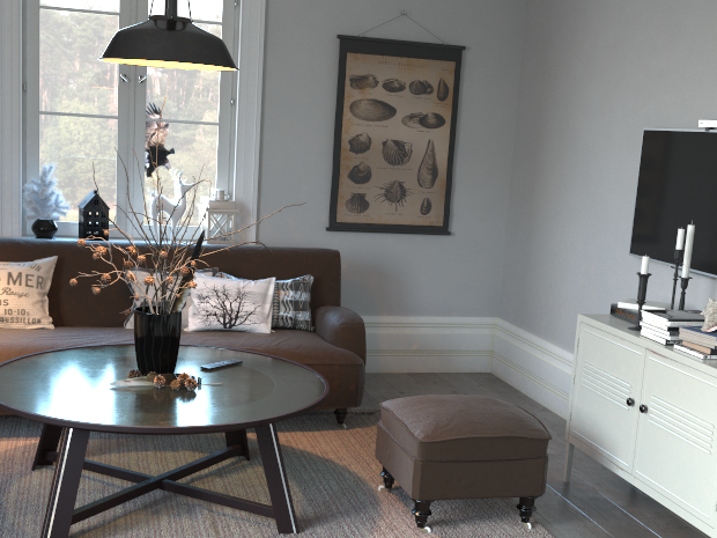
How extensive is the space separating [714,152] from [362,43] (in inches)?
94.7

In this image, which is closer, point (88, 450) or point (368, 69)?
point (88, 450)

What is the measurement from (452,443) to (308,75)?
9.75 feet

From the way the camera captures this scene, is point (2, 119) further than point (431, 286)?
No

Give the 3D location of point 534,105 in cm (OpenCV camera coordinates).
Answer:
(105, -97, 614)

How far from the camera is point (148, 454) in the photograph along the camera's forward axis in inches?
178

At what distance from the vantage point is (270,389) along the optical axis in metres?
3.89

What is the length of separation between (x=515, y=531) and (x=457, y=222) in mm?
2863

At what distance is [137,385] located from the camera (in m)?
3.82

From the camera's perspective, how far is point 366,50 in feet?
19.8

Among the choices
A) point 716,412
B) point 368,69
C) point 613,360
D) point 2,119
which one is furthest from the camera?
point 368,69

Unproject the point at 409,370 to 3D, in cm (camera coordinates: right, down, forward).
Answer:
(32, 64, 642)

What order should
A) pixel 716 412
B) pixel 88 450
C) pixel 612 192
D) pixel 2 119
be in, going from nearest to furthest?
pixel 716 412
pixel 88 450
pixel 612 192
pixel 2 119

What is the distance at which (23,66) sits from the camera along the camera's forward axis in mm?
5682

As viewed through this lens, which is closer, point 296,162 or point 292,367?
point 292,367

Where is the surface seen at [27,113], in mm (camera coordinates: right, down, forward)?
(-1811, -844, 5699)

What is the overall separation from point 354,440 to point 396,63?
2.37 m

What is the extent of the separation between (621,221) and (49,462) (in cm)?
293

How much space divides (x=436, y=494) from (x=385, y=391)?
7.13 ft

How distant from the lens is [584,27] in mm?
5567

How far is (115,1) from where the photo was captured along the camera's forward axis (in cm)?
574

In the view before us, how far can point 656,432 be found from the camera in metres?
3.80

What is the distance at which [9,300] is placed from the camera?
4942 millimetres
